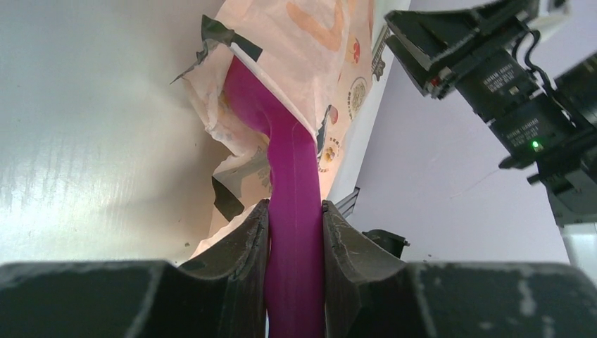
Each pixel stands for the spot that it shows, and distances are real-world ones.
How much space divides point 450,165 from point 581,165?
485 millimetres

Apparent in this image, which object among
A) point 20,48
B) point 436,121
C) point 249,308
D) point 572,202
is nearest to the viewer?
point 249,308

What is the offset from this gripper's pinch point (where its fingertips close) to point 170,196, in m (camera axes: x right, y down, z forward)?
(-0.079, -0.002, 0.038)

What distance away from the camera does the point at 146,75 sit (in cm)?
14.6

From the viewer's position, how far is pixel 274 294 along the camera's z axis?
103mm

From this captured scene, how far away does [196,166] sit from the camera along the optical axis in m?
0.20

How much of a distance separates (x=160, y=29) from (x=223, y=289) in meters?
0.14

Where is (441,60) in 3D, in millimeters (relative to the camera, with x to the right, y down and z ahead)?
(140, -109, 299)

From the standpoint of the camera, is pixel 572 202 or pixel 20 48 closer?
pixel 20 48

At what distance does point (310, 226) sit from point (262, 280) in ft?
0.09

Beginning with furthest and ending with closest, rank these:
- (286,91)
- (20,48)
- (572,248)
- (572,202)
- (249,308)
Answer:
(572,248), (572,202), (286,91), (20,48), (249,308)

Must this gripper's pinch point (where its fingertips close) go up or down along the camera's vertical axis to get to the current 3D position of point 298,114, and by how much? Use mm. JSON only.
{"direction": "up", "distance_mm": 44}

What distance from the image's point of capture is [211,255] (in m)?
0.08

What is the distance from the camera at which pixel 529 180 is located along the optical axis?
0.30m

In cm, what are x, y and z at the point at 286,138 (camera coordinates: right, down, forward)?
(-0.6, -1.5, 14.0)

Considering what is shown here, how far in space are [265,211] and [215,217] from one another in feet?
0.40

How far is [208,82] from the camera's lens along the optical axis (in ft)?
0.48

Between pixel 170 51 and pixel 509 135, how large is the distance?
1.029ft

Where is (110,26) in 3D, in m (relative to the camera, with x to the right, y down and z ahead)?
(-0.079, -0.060, 0.124)

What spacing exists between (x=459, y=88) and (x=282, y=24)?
0.824 ft

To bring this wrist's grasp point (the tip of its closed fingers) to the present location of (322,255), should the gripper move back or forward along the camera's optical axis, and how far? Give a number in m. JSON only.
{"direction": "back", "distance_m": 0.037}

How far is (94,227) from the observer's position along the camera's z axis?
147 mm

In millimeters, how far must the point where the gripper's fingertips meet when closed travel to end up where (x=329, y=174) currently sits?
176

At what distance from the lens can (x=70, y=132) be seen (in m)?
0.12

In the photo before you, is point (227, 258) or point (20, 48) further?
point (20, 48)

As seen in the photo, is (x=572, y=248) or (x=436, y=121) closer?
(x=572, y=248)

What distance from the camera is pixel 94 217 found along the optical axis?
0.475 feet
